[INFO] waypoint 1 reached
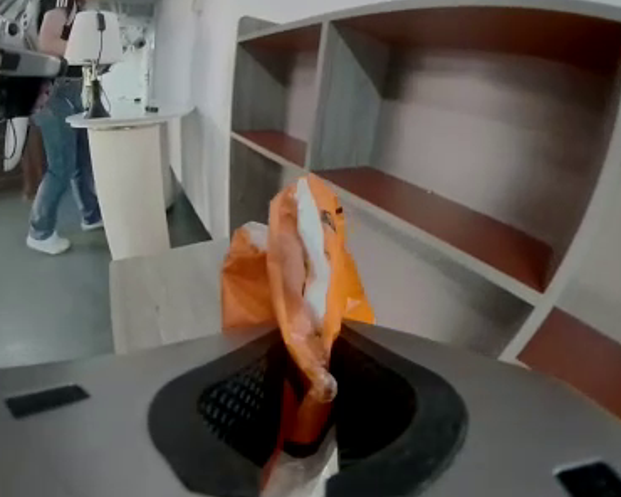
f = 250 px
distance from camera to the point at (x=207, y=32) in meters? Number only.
0.906
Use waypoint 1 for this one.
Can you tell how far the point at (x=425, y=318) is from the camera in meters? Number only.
0.407
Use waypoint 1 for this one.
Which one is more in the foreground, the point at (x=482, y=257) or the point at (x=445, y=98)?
point at (x=482, y=257)
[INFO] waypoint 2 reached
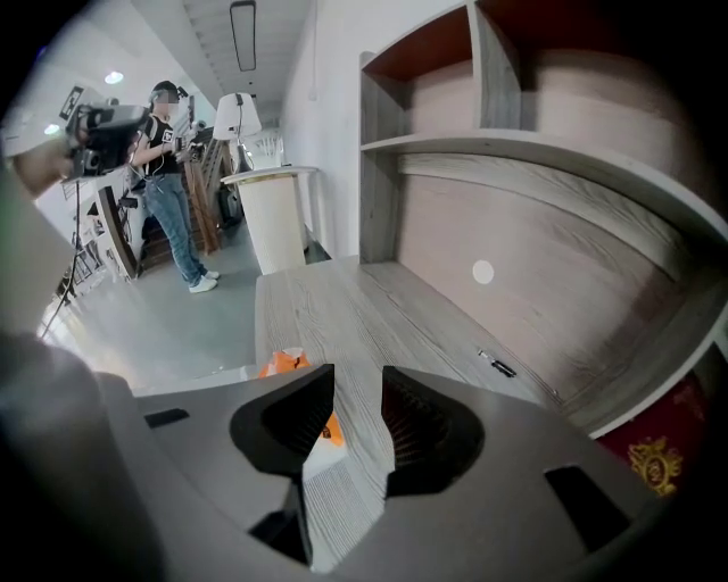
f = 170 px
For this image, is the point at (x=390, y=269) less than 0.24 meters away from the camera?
Nope
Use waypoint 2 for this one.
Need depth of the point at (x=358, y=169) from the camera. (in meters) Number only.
0.397
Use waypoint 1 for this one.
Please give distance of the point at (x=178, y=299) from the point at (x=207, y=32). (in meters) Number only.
1.221
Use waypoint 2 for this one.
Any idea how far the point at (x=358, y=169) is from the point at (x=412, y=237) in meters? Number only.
0.241
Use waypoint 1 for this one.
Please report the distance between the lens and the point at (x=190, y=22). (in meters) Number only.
1.113
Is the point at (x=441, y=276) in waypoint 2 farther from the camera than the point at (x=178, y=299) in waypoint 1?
Nope
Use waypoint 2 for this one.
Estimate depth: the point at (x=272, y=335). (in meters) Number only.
0.318
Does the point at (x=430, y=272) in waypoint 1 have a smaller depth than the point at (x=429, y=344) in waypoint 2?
Nope
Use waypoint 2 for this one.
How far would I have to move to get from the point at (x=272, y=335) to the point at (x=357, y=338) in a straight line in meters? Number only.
0.173
